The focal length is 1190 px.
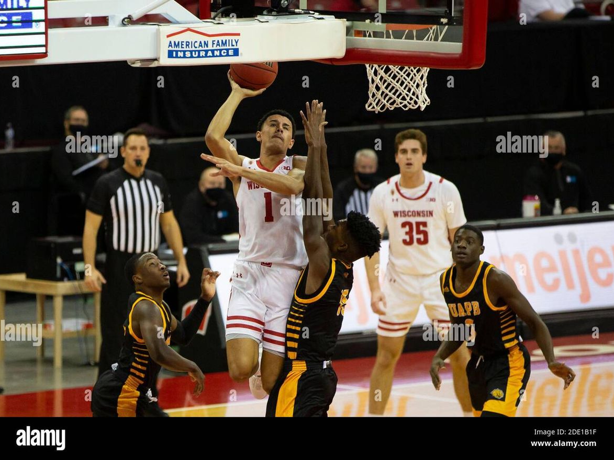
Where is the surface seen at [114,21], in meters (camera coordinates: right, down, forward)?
(-1.00, -1.09, 6.17)

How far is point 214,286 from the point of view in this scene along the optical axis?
7343mm

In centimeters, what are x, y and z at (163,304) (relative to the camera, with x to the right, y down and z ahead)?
(-86, 45, 714)

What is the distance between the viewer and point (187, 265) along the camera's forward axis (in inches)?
432

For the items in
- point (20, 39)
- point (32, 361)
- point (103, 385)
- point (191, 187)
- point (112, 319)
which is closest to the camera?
point (20, 39)

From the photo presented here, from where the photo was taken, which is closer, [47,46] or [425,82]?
[47,46]

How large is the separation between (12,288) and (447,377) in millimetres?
4199

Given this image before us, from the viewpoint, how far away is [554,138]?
43.1 feet

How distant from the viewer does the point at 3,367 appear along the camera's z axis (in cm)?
1116

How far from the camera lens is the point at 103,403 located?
696cm

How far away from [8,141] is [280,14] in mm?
7647

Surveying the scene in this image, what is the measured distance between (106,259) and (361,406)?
2396 millimetres

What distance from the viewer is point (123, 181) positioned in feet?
31.8

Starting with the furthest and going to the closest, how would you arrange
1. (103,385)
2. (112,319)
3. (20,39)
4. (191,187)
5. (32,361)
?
(191,187), (32,361), (112,319), (103,385), (20,39)

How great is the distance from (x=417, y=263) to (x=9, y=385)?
3803 millimetres

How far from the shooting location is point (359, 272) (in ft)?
36.9

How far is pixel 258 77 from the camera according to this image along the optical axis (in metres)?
7.09

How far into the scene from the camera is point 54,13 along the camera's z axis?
6.19m

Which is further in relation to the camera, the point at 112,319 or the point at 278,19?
the point at 112,319

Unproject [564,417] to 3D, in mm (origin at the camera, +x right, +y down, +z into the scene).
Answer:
(1838, 1346, 8501)

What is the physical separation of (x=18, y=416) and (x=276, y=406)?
10.0ft

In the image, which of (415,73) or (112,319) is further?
(112,319)

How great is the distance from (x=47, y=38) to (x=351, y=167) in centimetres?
930
